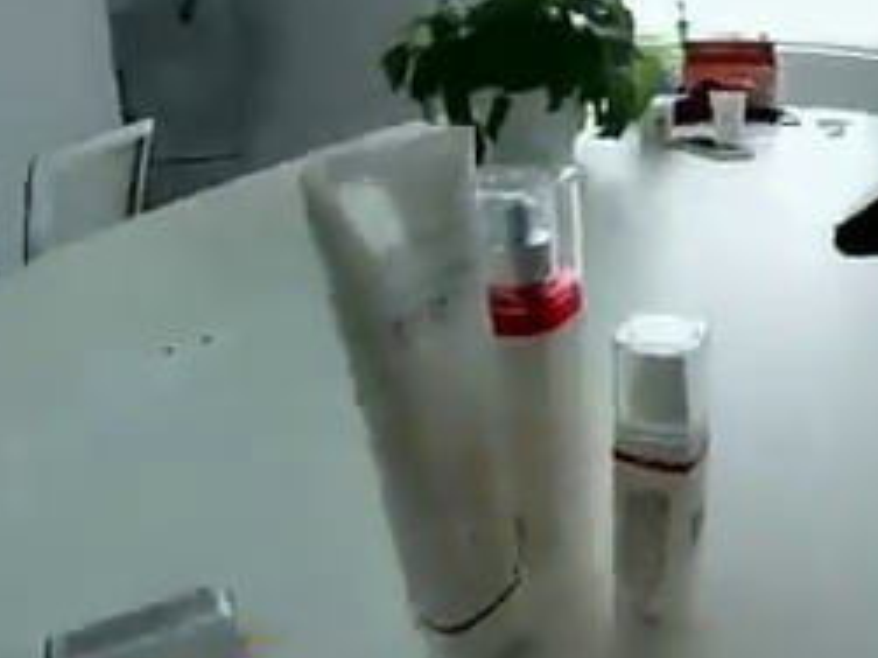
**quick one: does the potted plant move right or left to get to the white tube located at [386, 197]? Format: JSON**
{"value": "left"}

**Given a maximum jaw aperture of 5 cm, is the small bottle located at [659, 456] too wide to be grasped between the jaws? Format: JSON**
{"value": false}

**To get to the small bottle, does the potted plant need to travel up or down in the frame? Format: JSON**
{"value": "down"}

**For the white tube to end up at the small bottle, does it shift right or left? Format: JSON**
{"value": "right"}

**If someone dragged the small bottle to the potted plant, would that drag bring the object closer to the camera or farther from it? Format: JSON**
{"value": "farther"}

